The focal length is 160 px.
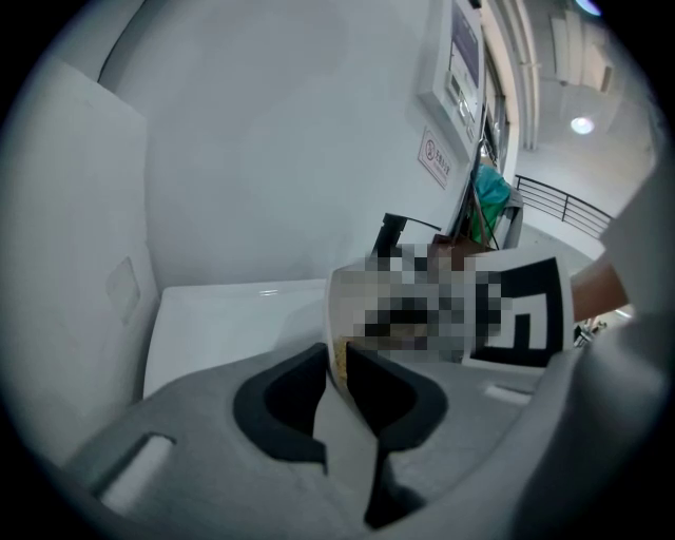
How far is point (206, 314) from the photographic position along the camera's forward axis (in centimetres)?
15.9

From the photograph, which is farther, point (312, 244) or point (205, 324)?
point (312, 244)

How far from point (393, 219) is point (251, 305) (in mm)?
271

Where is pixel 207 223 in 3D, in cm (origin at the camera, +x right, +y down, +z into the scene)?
(-18.7, -6.4, 18.9)

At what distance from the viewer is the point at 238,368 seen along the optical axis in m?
0.131

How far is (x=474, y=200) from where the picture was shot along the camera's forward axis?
54.1 centimetres

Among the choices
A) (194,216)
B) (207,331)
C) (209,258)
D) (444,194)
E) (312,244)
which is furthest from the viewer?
(444,194)

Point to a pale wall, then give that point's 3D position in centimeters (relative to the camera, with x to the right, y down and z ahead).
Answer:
(264, 137), at (-10.5, -18.9, 18.2)

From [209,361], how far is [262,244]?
192mm

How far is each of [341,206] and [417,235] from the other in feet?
1.178

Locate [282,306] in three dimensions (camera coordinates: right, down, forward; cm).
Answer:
(-8.1, 5.8, 22.5)

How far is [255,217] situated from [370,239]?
280 millimetres

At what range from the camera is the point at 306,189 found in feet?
0.852

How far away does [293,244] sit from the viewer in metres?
0.291

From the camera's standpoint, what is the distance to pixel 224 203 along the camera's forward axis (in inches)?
7.60

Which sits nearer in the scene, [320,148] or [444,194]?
[320,148]

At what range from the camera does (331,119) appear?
22.0 cm

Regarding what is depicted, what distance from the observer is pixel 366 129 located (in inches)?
10.35
